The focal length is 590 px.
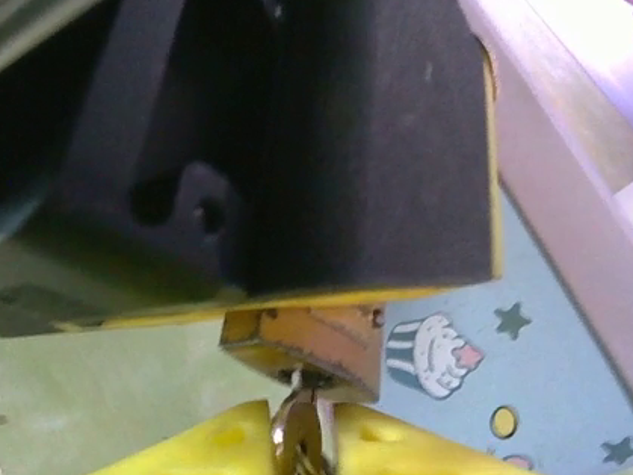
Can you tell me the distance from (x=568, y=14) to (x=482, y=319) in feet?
1.801

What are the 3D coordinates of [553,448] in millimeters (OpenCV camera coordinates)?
(49, 43, 125)

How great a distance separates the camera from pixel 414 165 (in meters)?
0.061

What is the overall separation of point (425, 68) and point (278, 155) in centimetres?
2.3

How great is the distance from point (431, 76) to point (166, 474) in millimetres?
57

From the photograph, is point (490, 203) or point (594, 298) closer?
point (490, 203)

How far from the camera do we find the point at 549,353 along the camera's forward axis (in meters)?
0.120

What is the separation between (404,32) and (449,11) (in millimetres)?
16

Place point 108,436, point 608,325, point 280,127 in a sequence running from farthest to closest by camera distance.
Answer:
point 108,436, point 608,325, point 280,127

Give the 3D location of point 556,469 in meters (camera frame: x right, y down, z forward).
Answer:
(0.049, 0.047, 0.125)

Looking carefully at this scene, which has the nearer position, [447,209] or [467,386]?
[447,209]

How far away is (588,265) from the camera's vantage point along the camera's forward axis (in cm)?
11.6

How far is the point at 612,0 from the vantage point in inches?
21.59

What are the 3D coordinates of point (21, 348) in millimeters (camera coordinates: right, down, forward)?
(-76, 28, 149)

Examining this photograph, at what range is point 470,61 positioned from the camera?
0.262 ft

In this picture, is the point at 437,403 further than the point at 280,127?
Yes

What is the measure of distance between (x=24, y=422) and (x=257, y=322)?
9.6 cm

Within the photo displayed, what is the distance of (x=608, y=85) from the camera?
57.6 cm

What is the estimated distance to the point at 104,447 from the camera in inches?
5.93

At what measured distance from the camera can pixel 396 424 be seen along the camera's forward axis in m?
0.083

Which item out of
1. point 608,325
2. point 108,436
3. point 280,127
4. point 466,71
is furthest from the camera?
point 108,436

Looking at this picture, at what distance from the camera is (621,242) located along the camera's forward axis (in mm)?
112

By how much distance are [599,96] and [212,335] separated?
0.501m
